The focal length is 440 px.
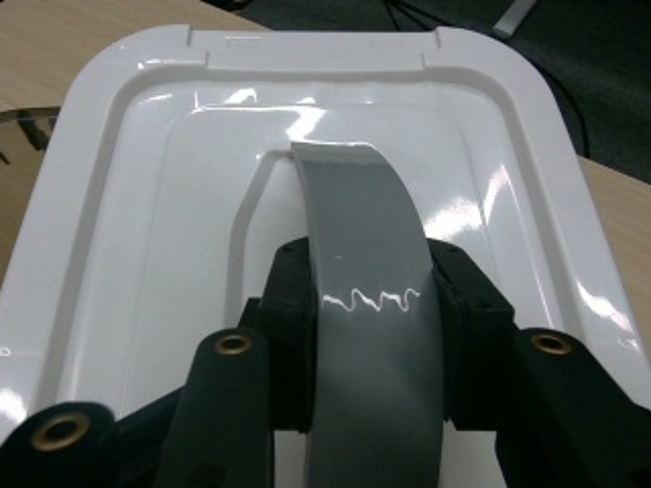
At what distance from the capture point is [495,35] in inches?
60.06

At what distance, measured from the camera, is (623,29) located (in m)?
1.628

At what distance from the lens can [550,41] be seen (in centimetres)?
156.1

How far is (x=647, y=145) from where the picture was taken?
132.8cm

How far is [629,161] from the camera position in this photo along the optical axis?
1292 mm

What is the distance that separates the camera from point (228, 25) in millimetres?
495

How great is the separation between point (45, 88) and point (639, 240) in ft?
1.861

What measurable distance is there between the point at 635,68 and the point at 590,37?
0.194m

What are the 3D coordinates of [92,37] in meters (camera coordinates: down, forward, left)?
(-0.221, 0.472, 0.249)

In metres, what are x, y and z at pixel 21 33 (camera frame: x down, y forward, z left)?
(-0.223, 0.467, 0.322)

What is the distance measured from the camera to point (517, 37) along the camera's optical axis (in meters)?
1.557

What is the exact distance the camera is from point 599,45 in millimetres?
1566

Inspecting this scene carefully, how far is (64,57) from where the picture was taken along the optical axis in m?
0.452

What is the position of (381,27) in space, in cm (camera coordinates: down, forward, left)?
(-75.5, 153.4, -19.5)
